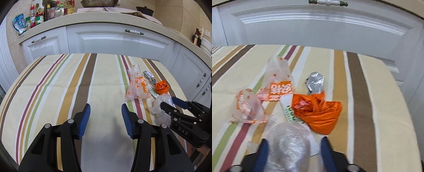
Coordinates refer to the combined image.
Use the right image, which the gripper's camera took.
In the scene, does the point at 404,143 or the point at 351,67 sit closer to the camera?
the point at 404,143

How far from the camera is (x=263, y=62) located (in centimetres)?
28.7

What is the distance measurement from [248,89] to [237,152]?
7.3 cm

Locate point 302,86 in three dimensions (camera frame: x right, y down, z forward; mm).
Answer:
(-26, 0, 226)

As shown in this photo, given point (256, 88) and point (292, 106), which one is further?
point (256, 88)

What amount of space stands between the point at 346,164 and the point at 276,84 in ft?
0.500

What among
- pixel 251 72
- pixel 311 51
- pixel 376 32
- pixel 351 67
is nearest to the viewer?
pixel 251 72

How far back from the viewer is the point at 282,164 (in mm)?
97

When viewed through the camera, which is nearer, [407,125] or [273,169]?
[273,169]

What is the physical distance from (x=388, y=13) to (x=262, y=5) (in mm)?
423

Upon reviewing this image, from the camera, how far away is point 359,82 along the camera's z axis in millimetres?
247

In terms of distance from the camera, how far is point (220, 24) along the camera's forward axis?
0.403 m

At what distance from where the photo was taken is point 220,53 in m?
0.337

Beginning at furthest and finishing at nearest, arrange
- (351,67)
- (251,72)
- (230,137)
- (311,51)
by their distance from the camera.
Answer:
(311,51) → (351,67) → (251,72) → (230,137)

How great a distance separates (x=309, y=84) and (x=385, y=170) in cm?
15.7

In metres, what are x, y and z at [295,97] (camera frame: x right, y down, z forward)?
(-0.024, 0.013, 0.151)

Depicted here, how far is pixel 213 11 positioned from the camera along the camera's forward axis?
358 mm

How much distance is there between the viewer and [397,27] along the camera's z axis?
1.403ft

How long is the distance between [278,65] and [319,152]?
0.439 feet

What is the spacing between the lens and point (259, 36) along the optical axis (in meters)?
0.461

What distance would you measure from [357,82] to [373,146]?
4.93 inches

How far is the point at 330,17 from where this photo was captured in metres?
0.426

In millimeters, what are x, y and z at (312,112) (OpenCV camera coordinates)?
(-6, 28, 147)
